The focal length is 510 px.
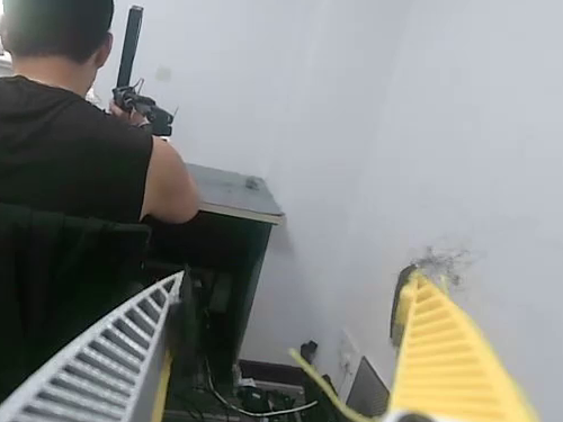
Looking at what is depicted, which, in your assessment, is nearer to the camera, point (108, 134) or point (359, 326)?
point (108, 134)

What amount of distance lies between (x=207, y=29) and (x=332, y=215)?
30.01 inches

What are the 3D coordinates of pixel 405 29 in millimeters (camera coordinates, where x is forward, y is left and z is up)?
(1612, -387, 566)

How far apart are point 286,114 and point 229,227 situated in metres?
0.471

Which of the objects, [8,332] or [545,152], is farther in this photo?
[545,152]

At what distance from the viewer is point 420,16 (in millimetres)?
1520

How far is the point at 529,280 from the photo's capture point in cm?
102.4

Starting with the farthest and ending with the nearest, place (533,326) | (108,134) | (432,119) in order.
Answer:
(432,119) > (533,326) > (108,134)

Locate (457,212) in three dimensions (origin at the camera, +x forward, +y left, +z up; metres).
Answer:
(1.262, -0.418, -0.001)

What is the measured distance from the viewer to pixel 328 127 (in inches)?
67.63

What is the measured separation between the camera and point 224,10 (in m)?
1.548

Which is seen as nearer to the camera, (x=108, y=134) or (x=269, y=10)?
(x=108, y=134)

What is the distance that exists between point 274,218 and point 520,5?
34.46 inches

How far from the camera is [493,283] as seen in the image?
1.118 m

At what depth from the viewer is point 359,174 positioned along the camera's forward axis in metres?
1.774

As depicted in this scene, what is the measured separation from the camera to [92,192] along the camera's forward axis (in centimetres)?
65.0

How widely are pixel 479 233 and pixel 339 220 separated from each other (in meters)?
0.699

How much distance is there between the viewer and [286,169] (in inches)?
69.17

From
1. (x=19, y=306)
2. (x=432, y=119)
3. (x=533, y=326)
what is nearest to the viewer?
(x=19, y=306)

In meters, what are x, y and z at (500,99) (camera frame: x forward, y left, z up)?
(1.154, -0.477, 0.245)

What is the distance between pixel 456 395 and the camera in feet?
0.301

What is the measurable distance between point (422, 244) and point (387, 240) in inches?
7.54

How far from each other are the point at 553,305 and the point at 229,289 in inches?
48.74
